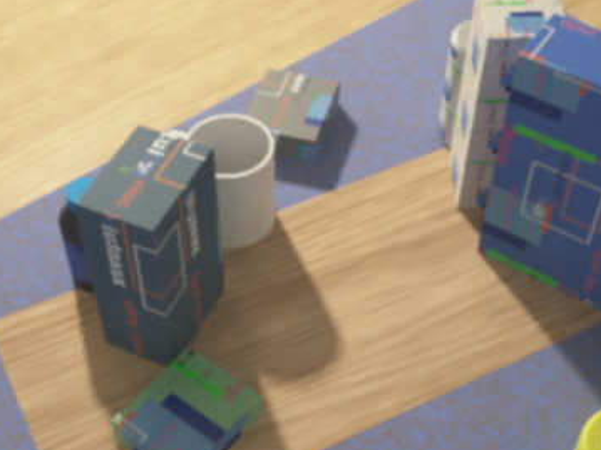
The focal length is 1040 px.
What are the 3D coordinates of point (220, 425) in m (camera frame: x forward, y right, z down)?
(0.797, -0.062, 0.154)

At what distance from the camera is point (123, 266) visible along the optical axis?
78.2cm

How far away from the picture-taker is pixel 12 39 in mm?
2185

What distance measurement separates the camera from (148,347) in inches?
33.59

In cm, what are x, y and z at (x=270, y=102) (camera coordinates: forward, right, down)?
(104.1, -3.0, -12.1)

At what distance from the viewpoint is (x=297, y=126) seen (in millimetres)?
1019

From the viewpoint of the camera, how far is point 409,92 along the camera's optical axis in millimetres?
1096

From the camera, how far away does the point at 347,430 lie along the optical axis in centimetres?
82.7

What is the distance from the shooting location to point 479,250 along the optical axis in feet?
3.11

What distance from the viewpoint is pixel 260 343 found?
88.2 cm

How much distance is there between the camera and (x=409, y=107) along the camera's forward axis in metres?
1.08

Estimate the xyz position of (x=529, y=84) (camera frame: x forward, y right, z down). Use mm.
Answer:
(795, 172, -106)
